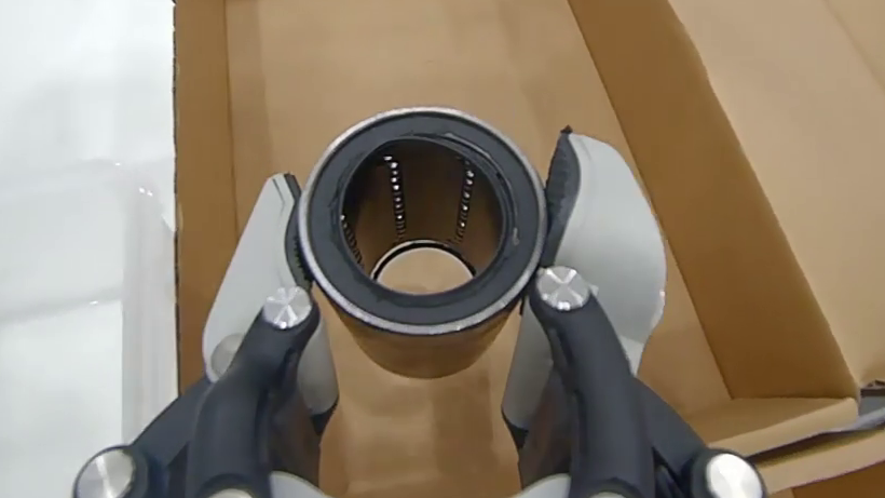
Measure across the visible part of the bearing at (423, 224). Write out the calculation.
Physical size: about 5.1 cm
Opposite edges: (351, 331), (489, 127)
Size in pixels = sqrt((489 - 351)^2 + (331 - 127)^2) = 246 px
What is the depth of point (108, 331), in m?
0.228
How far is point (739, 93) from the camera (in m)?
0.213
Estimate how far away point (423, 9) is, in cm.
30.5
